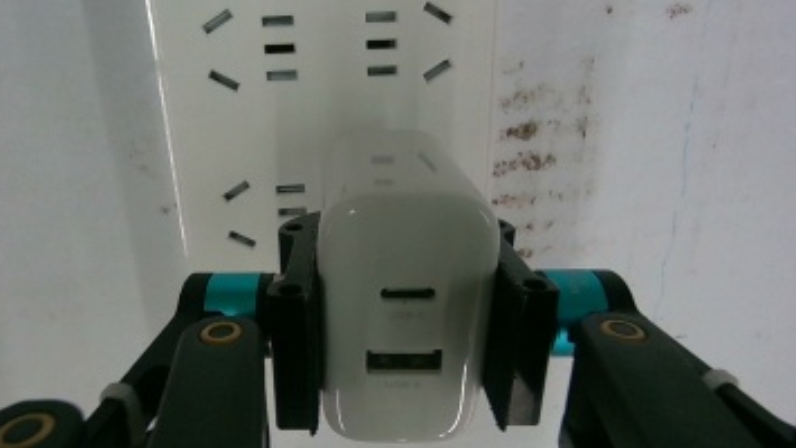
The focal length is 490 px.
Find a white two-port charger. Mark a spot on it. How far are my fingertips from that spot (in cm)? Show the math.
Where the fingertips would meet: at (378, 251), depth ≈ 11.2 cm
White two-port charger: at (409, 234), depth ≈ 7.8 cm
Ahead = object depth - fingertip depth = 7.8 - 11.2 = -3.4 cm
Right of the fingertips ≈ 0.2 cm
Down from the fingertips ≈ -0.5 cm
Straight-line distance = √(ahead² + right² + down²) = √((-3.4)² + 0.2² + (-0.5)²) = 3.4 cm
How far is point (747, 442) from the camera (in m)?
0.051
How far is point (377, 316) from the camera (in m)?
0.083
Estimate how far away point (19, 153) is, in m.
0.148
